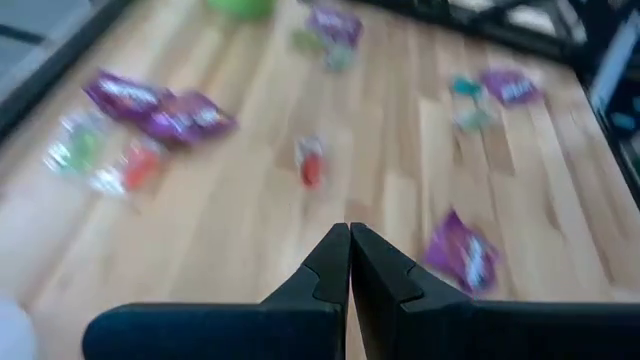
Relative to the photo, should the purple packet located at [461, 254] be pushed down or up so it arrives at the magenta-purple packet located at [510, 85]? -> up
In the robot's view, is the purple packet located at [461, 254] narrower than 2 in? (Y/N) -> N.
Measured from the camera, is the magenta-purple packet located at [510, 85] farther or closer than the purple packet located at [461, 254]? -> farther
